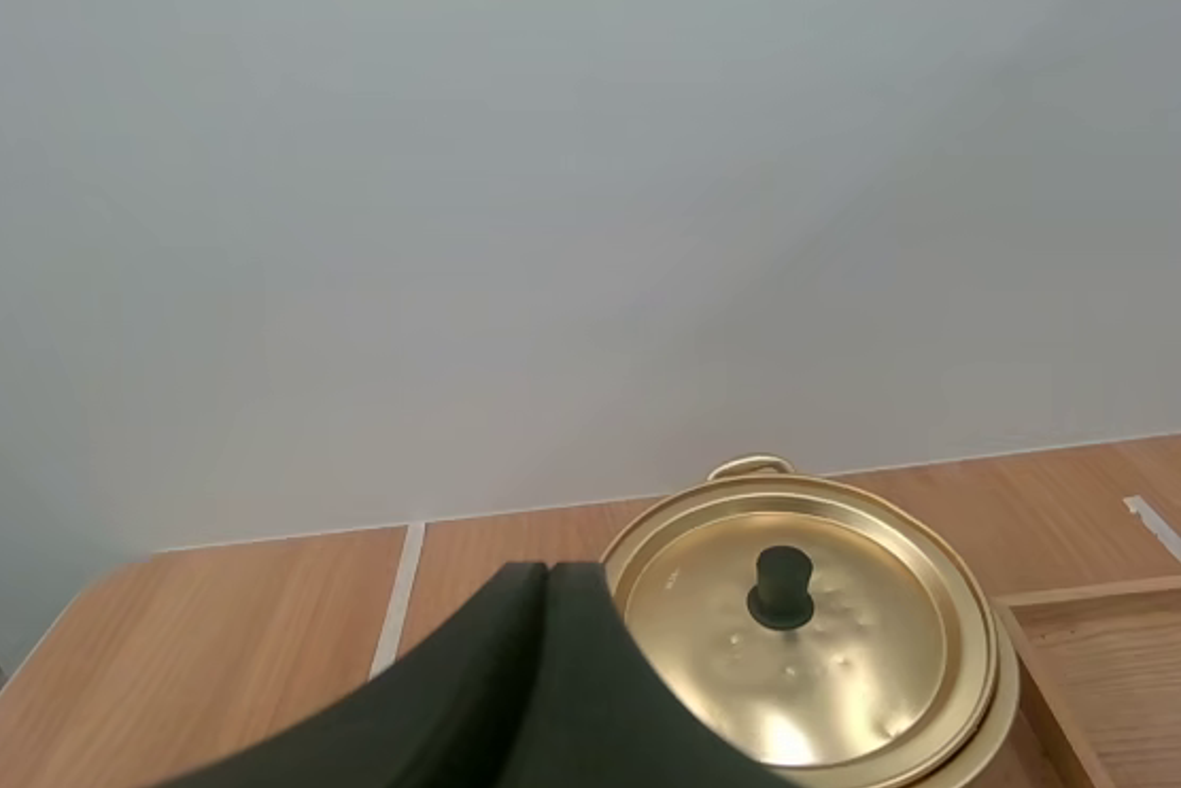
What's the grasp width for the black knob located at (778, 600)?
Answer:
2.5cm
